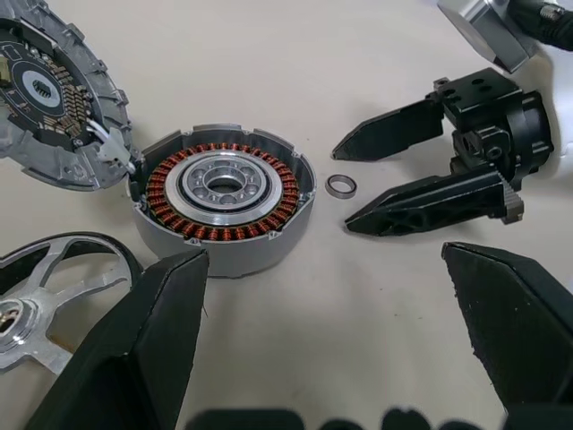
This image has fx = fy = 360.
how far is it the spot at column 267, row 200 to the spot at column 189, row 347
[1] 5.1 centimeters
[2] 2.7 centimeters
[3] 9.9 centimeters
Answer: 3
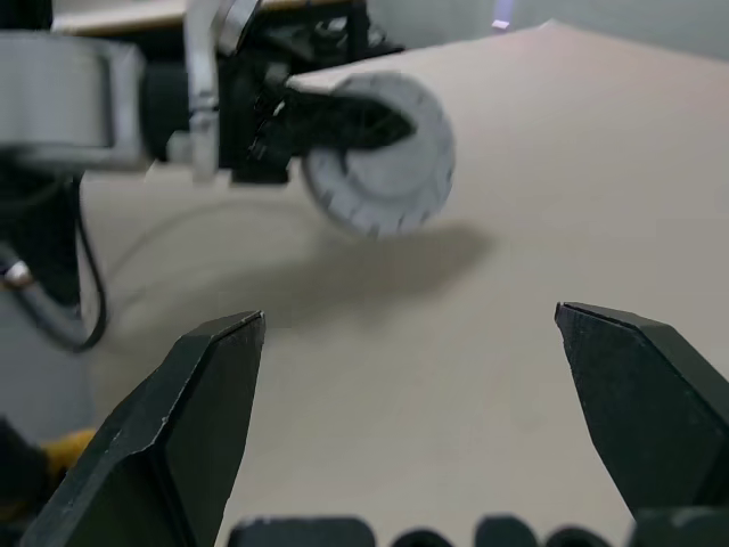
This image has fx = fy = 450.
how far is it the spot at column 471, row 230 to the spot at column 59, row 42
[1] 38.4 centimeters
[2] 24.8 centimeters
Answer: 2
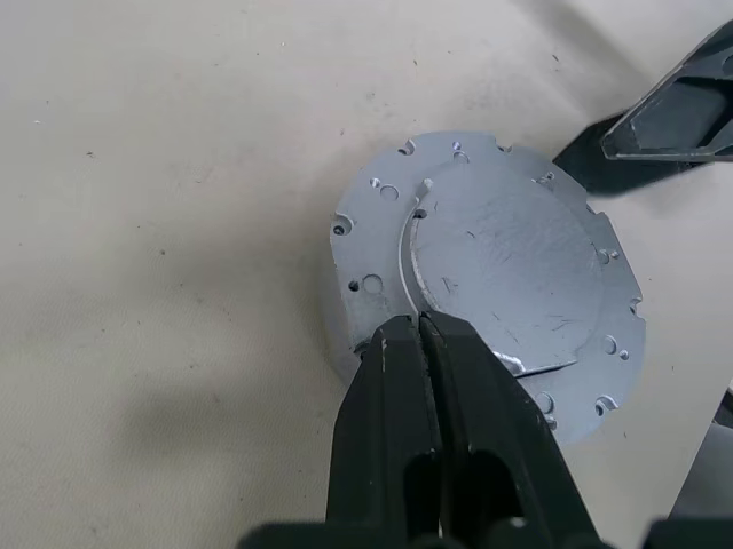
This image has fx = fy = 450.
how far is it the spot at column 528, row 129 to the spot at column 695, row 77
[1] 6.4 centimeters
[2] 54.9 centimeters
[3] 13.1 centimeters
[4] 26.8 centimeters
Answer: 1
